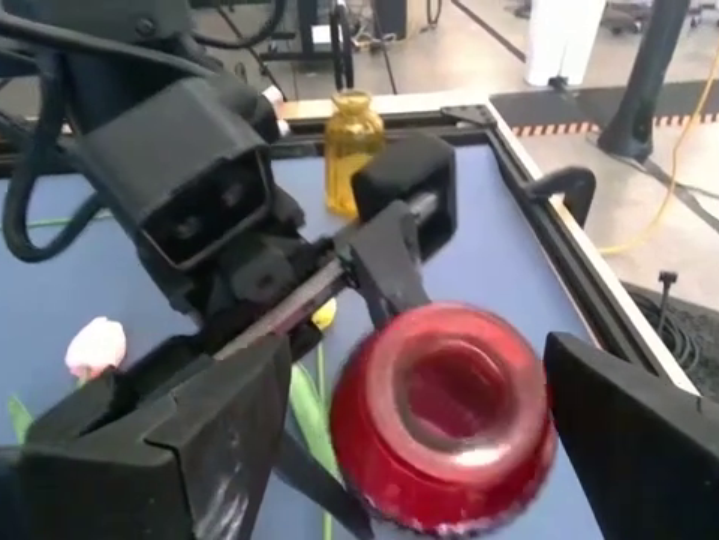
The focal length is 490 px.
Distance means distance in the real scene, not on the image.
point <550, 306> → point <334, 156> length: 232 millimeters
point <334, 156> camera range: 451 millimeters
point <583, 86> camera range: 3000 millimeters
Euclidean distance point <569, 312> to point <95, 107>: 335 millimeters
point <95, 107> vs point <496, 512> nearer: Point <496, 512>
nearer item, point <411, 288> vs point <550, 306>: Point <411, 288>
